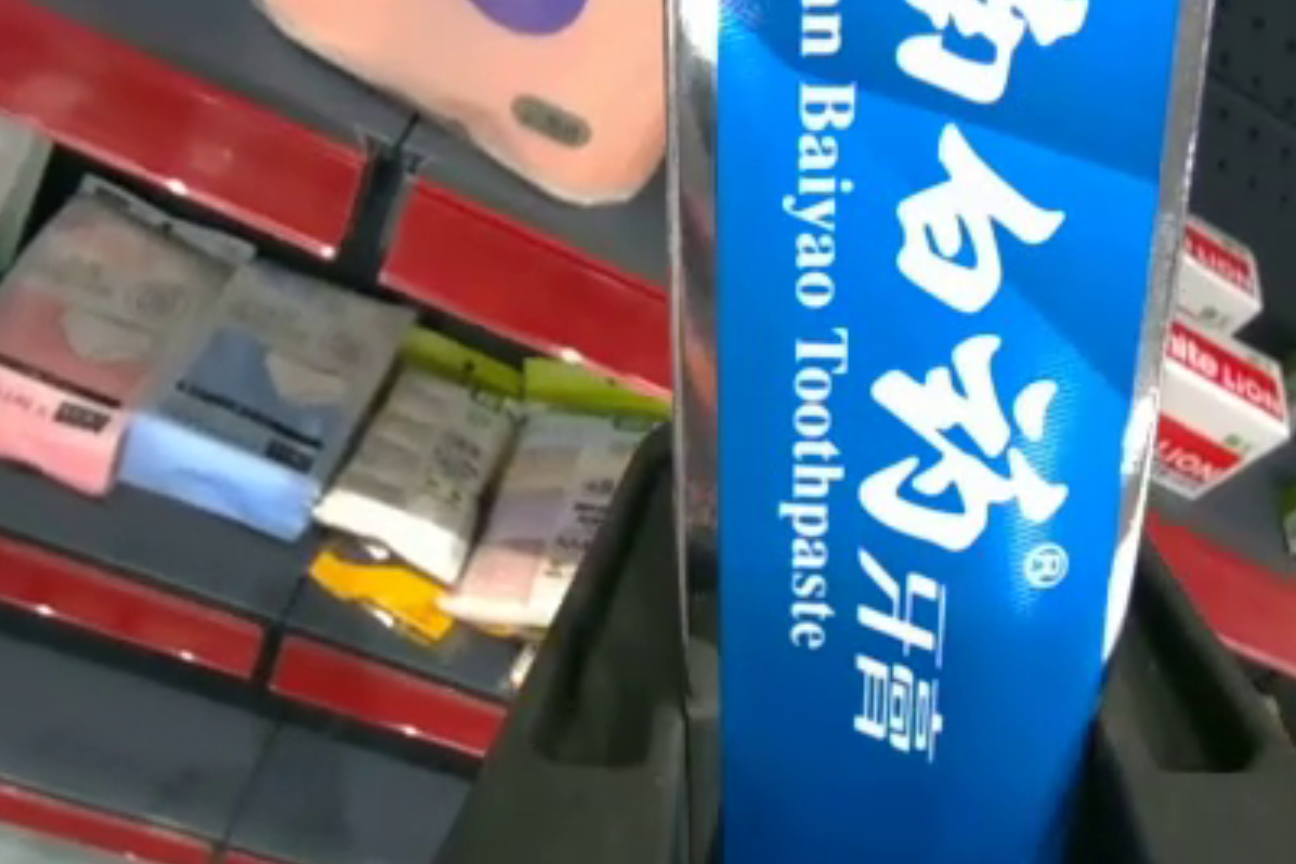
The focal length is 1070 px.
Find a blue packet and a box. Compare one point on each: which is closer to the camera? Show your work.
Blue packet: at (238, 436), depth ~ 69.5 cm
Box: at (1219, 378), depth ~ 41.9 cm
Compare the depths: 41.9 < 69.5
Answer: box
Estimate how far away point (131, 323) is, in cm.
70.7
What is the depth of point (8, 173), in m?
0.661
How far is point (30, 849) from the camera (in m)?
0.988
